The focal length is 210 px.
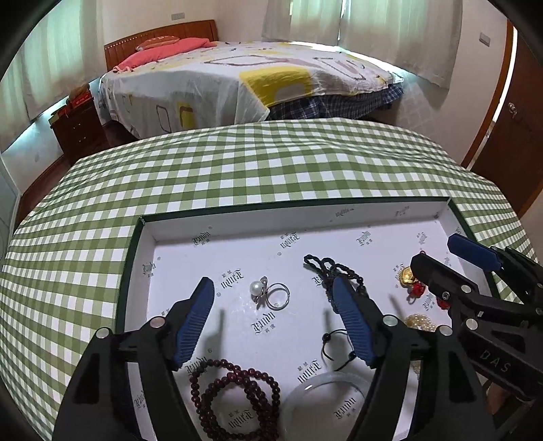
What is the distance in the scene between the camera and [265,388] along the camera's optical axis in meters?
0.108

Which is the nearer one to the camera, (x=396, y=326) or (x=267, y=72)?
(x=396, y=326)

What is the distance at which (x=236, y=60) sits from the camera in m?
0.483

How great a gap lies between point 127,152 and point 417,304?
19.80 inches

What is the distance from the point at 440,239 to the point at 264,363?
0.749 feet

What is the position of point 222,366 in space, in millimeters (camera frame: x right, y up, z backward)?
(-35, -94, -115)

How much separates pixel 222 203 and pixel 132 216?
10.6cm

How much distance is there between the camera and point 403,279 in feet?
0.513

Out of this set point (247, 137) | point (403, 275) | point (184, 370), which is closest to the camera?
point (184, 370)

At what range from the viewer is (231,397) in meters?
0.102

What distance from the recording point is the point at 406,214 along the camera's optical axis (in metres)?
0.195

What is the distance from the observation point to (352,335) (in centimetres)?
8.2

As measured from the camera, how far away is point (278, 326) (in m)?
0.137

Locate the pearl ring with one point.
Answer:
(270,293)

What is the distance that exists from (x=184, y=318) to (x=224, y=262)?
0.090 meters

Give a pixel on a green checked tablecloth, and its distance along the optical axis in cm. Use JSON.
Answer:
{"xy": [237, 169], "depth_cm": 24.1}

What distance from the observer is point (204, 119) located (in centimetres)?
45.4

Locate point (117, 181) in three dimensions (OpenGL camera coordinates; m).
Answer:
(-0.218, 0.064, -0.225)

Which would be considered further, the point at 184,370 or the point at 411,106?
the point at 411,106
